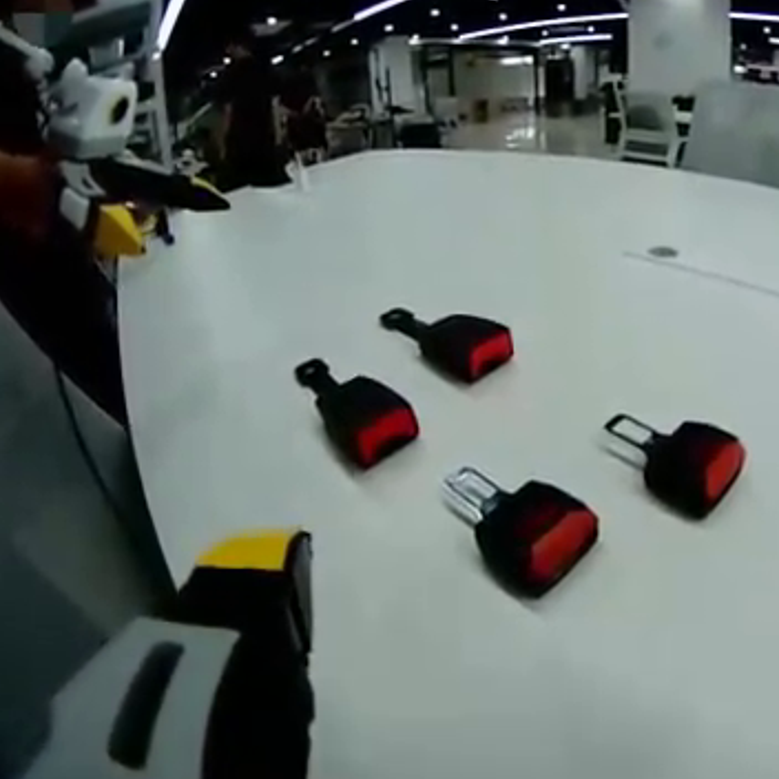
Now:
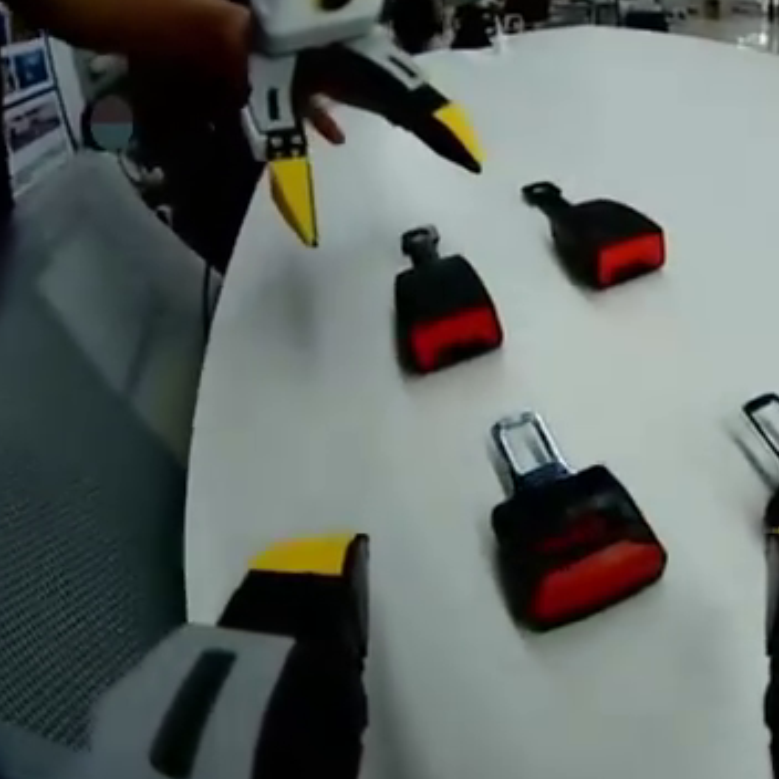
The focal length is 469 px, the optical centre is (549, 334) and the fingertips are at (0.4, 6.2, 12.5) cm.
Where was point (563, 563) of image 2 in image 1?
[538, 539]
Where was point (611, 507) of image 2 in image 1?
[554, 498]
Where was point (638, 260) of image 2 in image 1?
[497, 353]
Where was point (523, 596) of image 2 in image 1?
[517, 575]
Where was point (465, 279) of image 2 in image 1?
[375, 391]
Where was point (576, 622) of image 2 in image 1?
[558, 583]
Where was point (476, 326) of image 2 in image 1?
[400, 421]
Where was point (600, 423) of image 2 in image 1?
[512, 465]
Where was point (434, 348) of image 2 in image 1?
[374, 444]
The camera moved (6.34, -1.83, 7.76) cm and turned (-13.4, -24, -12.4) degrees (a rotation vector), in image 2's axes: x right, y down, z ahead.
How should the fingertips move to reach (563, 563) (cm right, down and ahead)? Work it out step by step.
Match in image 1: (538, 539)
Lens distortion: noticeable, but triangulation still works here
With the camera's turn undone = (538, 539) rotated by (13.4, 24, 12.4) degrees = (704, 441)
Parallax in x = 704 - 563 = 141 px
Pixels from centre = 704 - 549 = 155 px
Depth = (focal length * move right - pixels from centre * move ahead) / parallax = (469 * 6.34 - 155 * 7.76) / 141 = (2973.46 - 1202.8) / 141 = 1770.66 / 141 = 12.6 cm
Right of the camera ~ 0.4 cm
Down from the camera ~ 6.7 cm
Offset = (right, down, depth) - fingertips = (0.4, 6.7, 12.6) - (0.4, 6.2, 12.5) = (0.0, 0.5, 0.1) cm
Between the fingers? yes
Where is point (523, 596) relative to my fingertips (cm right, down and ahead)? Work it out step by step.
Match in image 1: (517, 575)
Lens distortion: noticeable, but triangulation still works here
With the camera's turn undone = (517, 575) rotated by (13.4, 24, 12.4) degrees = (675, 464)
Parallax in x = 675 - 523 = 152 px
Pixels from centre = 675 - 549 = 126 px
Depth = (focal length * move right - pixels from centre * move ahead) / parallax = (469 * 6.34 - 126 * 7.76) / 152 = (2973.46 - 977.76) / 152 = 1995.7 / 152 = 13.1 cm
Right of the camera ~ -0.8 cm
Down from the camera ~ 8.2 cm
Offset = (right, down, depth) - fingertips = (-0.8, 8.2, 13.1) - (0.4, 6.2, 12.5) = (-1.2, 2.0, 0.6) cm
Between the fingers? no
